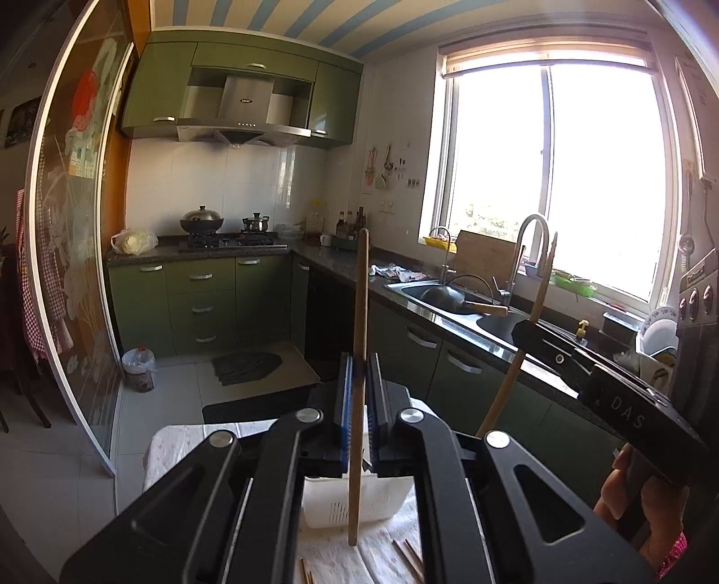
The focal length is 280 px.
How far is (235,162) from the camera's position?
186.6 centimetres

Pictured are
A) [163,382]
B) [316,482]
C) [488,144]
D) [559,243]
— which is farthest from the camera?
[163,382]

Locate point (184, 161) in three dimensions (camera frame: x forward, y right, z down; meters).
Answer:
(1.625, -1.316, -1.012)

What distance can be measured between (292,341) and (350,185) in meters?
1.287

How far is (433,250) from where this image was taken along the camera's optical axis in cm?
156.6

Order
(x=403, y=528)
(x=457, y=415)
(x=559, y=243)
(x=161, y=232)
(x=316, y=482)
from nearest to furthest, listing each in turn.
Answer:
(x=316, y=482)
(x=403, y=528)
(x=457, y=415)
(x=559, y=243)
(x=161, y=232)

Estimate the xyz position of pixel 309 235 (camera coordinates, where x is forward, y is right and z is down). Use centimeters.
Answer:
(232.6, -41.1, -51.1)

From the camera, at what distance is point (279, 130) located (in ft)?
5.111

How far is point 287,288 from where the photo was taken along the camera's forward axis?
189.7 centimetres

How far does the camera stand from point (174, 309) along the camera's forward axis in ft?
4.869

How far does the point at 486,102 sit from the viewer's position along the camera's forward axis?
1193 millimetres

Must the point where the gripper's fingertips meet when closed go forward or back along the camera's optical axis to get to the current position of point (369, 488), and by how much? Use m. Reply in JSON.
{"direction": "forward", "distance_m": 0.124}

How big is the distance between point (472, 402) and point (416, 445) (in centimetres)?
80.8

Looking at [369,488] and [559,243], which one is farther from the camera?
[559,243]

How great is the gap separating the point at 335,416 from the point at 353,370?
1.54 inches

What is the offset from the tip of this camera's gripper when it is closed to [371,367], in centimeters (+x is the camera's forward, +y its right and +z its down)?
(-2.2, 0.6, -0.5)

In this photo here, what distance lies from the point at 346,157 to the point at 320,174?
14.02 inches

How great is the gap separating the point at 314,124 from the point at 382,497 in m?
2.139

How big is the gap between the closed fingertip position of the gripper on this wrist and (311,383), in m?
1.695

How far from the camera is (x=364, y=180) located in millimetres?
1982

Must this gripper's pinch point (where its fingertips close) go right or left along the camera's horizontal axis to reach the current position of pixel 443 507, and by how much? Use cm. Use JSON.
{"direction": "right", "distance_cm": 1.9}

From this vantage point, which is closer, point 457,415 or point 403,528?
point 403,528

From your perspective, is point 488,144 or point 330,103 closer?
point 488,144

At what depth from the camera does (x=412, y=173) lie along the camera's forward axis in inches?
63.39

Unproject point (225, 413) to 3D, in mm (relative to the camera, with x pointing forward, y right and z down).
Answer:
(1321, -734, 662)

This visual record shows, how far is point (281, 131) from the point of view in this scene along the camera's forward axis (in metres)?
1.570

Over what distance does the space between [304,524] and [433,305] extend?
92.6cm
